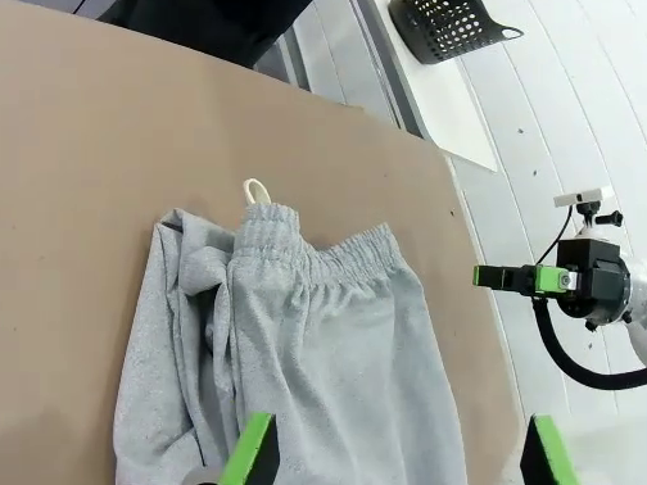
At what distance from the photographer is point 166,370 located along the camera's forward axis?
268mm

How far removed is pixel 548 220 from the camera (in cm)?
160.3

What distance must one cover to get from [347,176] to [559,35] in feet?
4.983

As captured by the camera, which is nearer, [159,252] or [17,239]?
[17,239]

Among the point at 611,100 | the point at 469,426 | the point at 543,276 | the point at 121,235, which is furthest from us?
the point at 611,100

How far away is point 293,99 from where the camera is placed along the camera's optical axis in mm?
488

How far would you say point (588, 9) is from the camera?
144.8 centimetres

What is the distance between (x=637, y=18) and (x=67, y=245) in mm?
1963

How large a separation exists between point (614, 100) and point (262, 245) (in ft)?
5.549

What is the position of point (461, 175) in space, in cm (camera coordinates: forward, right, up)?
(175.6, 54.0, 26.6)

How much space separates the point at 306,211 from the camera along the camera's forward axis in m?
0.440

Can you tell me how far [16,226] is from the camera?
21.8cm

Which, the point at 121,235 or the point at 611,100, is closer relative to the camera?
the point at 121,235

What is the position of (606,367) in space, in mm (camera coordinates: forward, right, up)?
(1482, 1067, -465)

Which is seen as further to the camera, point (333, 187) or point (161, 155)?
point (333, 187)

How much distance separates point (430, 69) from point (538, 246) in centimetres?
90.9

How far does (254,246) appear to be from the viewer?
0.299 metres

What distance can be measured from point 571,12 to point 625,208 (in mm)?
790

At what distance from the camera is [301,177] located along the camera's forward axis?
1.486 feet

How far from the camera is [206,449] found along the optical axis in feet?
0.870

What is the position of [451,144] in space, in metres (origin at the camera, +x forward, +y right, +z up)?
(0.959, 0.274, 0.212)

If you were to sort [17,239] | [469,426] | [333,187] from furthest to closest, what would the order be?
[469,426], [333,187], [17,239]

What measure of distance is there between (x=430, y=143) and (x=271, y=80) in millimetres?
430
